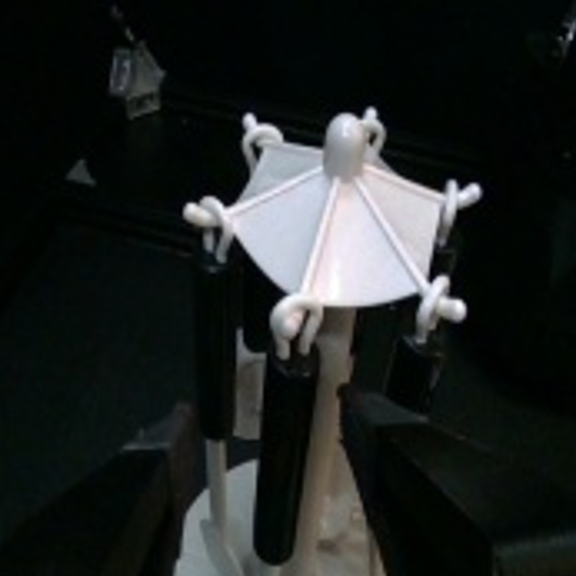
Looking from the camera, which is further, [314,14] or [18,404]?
[314,14]

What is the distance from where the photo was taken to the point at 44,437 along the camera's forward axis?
32.9cm

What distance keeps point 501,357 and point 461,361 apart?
2.8 cm

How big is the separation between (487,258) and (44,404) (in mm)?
342

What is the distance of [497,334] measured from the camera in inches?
15.50

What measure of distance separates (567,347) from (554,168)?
0.097m

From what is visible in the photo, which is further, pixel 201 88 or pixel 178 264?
pixel 201 88

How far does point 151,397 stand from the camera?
35.6 centimetres

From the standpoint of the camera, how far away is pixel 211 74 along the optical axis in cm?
61.1

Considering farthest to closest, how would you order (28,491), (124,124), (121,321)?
(124,124)
(121,321)
(28,491)

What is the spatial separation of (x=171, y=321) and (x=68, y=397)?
0.088 meters

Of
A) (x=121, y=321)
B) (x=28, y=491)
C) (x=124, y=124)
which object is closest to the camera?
(x=28, y=491)

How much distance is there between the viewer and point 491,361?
0.400 m

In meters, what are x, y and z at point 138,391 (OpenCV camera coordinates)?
(-0.105, 0.054, 0.358)

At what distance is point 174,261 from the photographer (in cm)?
44.1

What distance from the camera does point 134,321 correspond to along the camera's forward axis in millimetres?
396

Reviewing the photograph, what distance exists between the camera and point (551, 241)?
1.253 ft

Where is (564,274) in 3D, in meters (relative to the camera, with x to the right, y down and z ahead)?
(0.193, -0.007, 0.376)

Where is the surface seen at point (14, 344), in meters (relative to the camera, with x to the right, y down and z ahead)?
(-0.202, 0.031, 0.373)

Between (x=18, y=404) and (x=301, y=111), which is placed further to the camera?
(x=301, y=111)

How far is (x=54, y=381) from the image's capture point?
0.357 metres

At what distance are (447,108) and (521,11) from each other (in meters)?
0.094

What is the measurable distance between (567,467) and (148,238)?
34.8 cm
